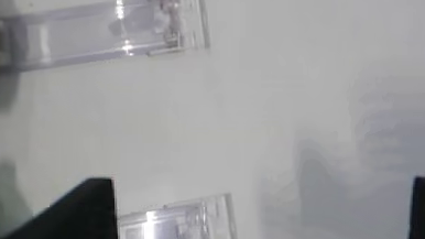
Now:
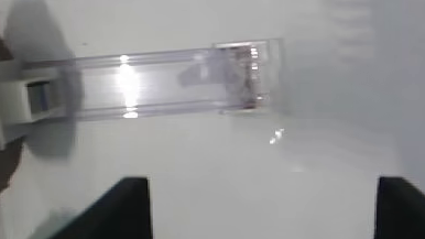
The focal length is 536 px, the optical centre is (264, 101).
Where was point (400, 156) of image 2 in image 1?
[314, 86]
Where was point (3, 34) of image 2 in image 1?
out of view
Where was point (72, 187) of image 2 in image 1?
[11, 133]
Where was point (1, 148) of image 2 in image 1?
out of view
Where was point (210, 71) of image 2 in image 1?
[139, 18]
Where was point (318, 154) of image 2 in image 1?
[238, 89]
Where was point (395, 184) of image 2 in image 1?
on the gripper
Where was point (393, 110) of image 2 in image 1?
[304, 44]
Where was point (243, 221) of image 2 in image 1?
[170, 158]
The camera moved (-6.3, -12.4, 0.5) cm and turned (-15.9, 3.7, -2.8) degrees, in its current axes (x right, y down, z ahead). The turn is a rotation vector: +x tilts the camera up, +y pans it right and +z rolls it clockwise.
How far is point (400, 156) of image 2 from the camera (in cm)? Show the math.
In image 1: (314, 86)
Lens distortion: small
Corrected for the turn = (314, 86) rotated by (15.9, -3.7, 2.8) degrees = (285, -66)
Disparity in y = -66 - 156 = -222 px
Pixels from centre = -66 - 101 = -167 px
Depth = (focal length * move down - pixels from centre * move ahead) / disparity = (536 * (-12.4) - (-167) * 0.5) / (-222) = (-6646.4 - (-83.5)) / (-222) = -6562.9 / (-222) = 29.6 cm
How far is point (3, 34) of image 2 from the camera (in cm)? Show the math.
In image 1: out of view, so can't triangulate
Depth: about 28.8 cm
